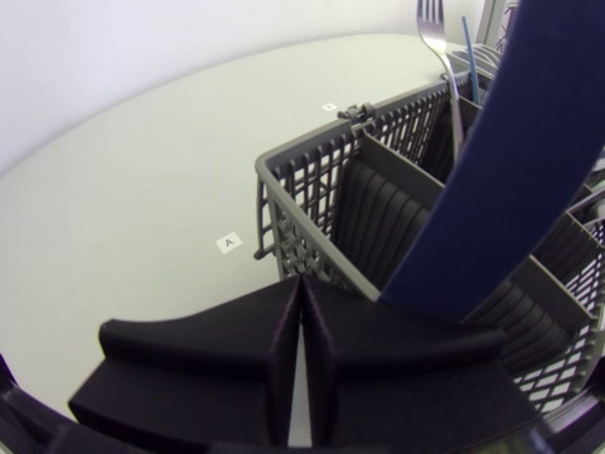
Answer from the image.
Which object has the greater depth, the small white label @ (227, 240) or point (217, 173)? point (217, 173)
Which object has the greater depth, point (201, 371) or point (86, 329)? point (86, 329)
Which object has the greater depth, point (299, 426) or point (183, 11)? point (183, 11)
